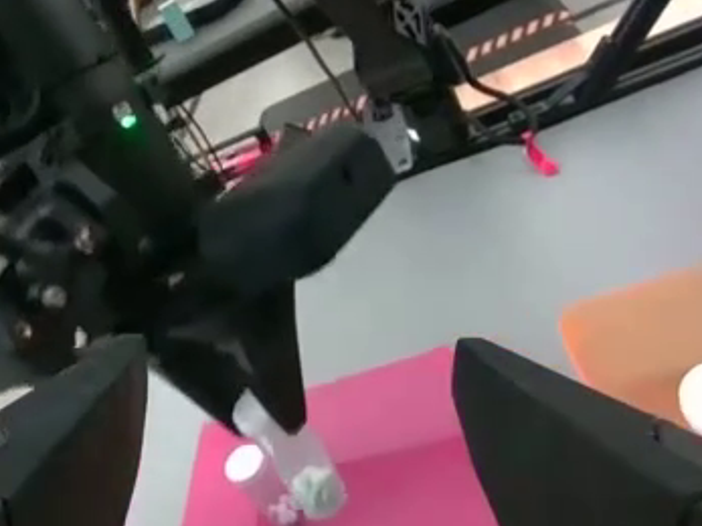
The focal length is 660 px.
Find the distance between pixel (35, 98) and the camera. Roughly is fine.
8 inches
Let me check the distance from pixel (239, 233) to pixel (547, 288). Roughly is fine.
14 inches
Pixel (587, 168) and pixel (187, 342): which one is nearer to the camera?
pixel (187, 342)
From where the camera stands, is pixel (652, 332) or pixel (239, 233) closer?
pixel (239, 233)
